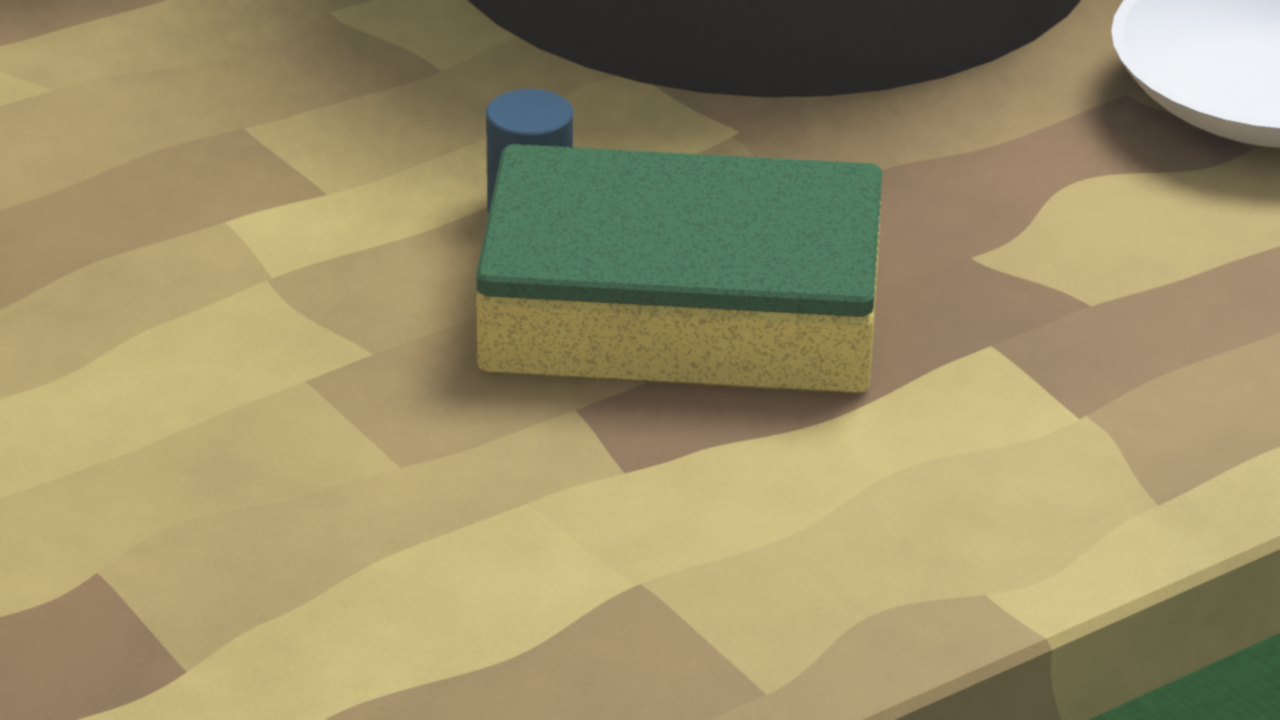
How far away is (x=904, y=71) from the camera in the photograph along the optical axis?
43.64 inches

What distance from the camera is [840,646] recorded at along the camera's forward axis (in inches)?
35.88

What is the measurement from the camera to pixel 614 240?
99.3cm

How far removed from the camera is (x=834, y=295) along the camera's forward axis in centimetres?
97.5

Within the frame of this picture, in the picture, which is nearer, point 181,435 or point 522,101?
point 181,435

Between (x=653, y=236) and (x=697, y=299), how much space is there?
1.00 inches

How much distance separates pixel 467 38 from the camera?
3.707ft

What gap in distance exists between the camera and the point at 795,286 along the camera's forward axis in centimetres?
97.7

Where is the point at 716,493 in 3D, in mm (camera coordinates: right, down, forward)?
(18, 31, 958)

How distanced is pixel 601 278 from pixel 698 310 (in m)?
0.024

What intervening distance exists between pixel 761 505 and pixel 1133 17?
226 millimetres

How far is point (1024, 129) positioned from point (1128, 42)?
0.038 m

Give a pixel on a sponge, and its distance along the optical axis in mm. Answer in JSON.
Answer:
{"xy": [680, 269], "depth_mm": 983}

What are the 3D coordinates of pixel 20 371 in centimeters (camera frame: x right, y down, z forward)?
(-15.1, 0.3, 99.6)

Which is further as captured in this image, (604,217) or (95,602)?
(604,217)

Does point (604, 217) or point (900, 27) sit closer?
point (604, 217)

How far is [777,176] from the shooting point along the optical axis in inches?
40.08

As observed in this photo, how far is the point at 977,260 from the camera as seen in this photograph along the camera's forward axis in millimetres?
1041
